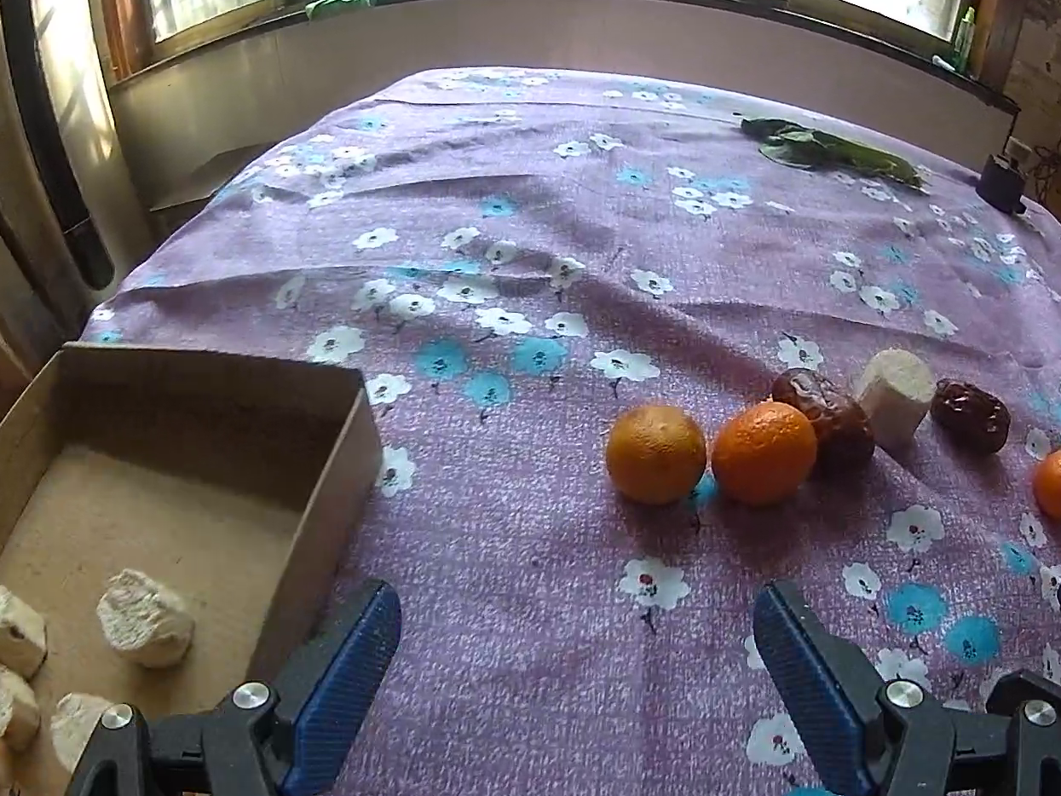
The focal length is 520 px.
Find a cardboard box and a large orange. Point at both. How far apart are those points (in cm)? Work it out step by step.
Cardboard box: pixel (212, 473), depth ≈ 16.8 cm
Large orange: pixel (766, 447), depth ≈ 15.5 cm
Difference across the image ≈ 20.1 cm
Depth difference = 16.8 - 15.5 = 1.3 cm
Total distance = √(difference across the image² + depth difference²) = √(20.1² + 1.3²) = 20.1 cm
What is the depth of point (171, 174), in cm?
121.0
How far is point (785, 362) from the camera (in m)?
0.221
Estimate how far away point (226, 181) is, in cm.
101.4
